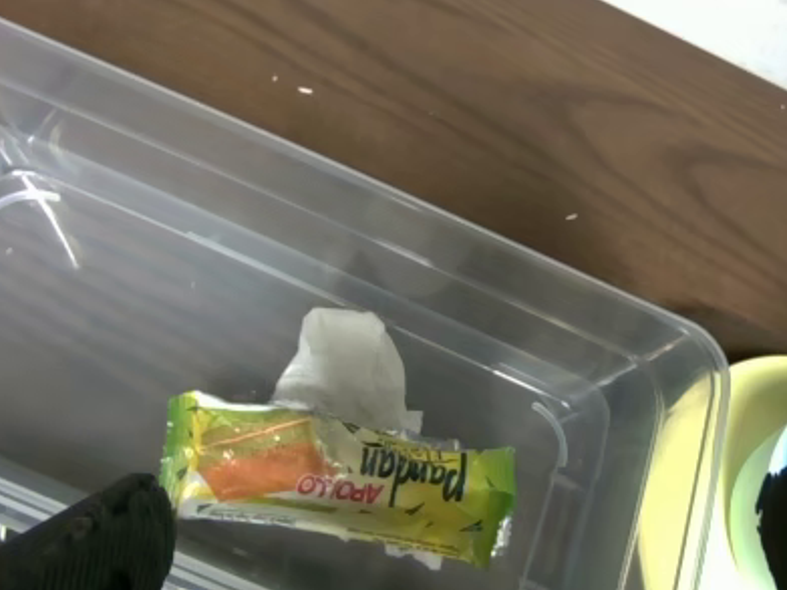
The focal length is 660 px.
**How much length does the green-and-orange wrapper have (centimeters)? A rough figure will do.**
13 cm

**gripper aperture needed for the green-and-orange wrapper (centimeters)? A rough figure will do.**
4 cm

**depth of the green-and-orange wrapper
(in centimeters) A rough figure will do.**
24 cm

